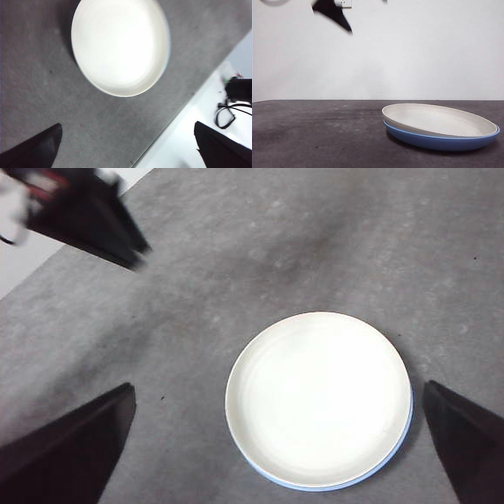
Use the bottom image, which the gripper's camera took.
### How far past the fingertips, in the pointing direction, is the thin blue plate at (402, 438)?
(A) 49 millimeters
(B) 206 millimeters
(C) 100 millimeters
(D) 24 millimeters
B

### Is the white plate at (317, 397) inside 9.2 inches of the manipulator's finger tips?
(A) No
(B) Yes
A

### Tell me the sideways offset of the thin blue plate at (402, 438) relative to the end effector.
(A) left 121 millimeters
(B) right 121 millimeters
B

